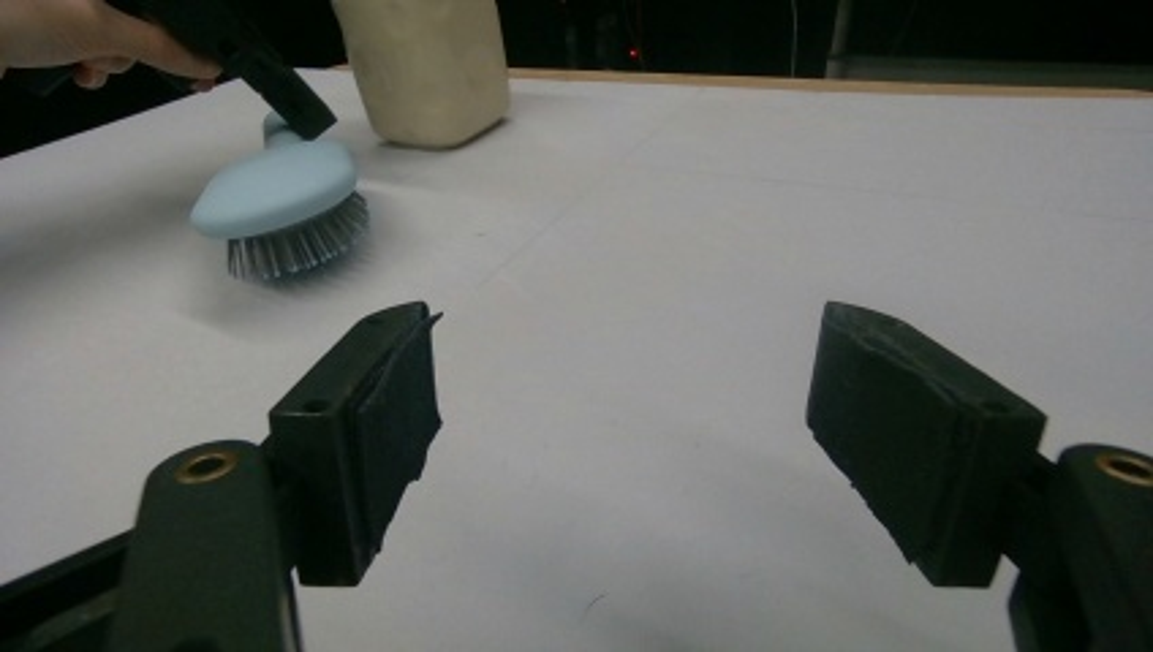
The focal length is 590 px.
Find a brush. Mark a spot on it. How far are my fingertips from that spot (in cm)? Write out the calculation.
Where the fingertips would meet: pixel (622, 360), depth ≈ 11.2 cm
Brush: pixel (281, 205), depth ≈ 23.8 cm
Ahead = object depth - fingertip depth = 23.8 - 11.2 = 12.6 cm
Right of the fingertips ≈ -12.8 cm
Down from the fingertips ≈ -5.5 cm
Straight-line distance = √(ahead² + right² + down²) = √(12.6² + (-12.8)² + (-5.5)²) = 18.8 cm
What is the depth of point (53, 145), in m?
0.497
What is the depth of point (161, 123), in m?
0.519
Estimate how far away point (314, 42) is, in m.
1.313
